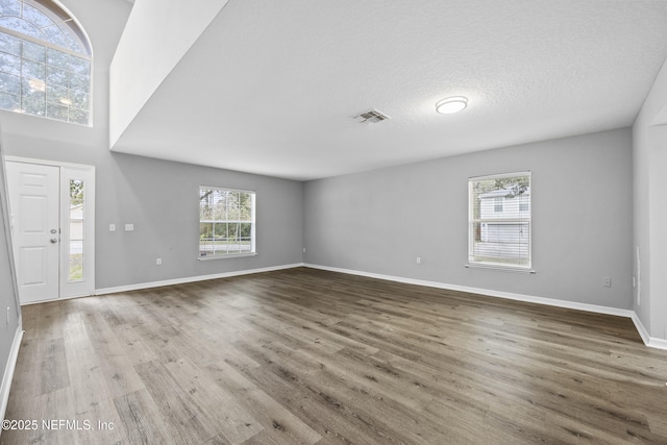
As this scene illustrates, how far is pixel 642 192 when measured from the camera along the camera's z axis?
2.84 metres

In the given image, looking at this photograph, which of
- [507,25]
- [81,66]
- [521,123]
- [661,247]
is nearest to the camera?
[507,25]

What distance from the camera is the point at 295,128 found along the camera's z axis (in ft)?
11.4

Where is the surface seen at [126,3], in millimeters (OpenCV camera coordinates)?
(-3594, -3802, 4719)

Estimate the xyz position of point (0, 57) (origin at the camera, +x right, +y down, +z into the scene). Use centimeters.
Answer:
(-460, -228, 376)

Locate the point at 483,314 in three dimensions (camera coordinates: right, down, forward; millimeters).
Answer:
(1921, 1178, 3488)

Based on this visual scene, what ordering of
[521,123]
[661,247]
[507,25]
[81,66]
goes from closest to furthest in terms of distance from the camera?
[507,25] → [661,247] → [521,123] → [81,66]

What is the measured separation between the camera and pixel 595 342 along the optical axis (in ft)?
8.71

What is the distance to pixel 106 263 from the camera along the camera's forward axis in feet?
14.6

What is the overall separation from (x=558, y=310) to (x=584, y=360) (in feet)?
5.28

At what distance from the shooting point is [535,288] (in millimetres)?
4039

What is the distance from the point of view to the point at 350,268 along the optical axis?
6.49m

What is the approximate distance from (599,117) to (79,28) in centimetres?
744

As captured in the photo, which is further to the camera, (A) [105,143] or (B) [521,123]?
(A) [105,143]

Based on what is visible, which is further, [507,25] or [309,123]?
[309,123]

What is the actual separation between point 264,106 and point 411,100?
151 cm

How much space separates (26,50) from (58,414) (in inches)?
202

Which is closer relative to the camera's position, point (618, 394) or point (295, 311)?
point (618, 394)

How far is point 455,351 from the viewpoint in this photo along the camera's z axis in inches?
97.0

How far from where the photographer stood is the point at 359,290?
4.82 m

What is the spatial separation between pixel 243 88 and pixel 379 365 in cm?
268

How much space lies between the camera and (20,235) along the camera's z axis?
380cm

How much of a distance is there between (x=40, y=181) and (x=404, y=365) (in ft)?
17.9
